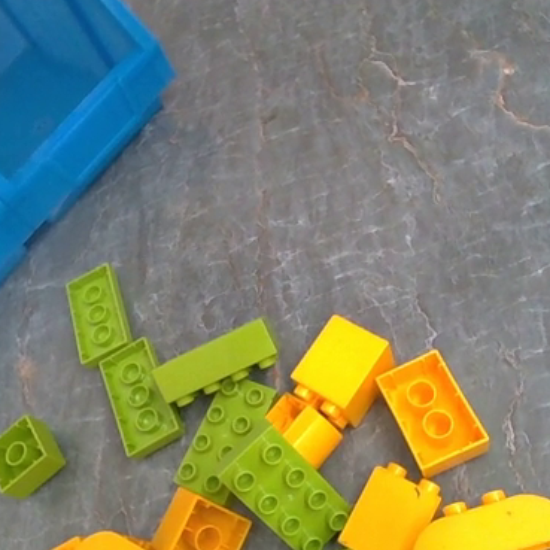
Suppose the green brick at (194,373) leans over sideways onto the orange block at (443,432). Which side of the green brick at (194,373) should be propped, left or right, camera's view?
right
A gripper sweeps horizontally across the image from the right edge to the left edge. Which does it pass first, the green brick at (194,373) or the orange block at (443,432)?
the orange block
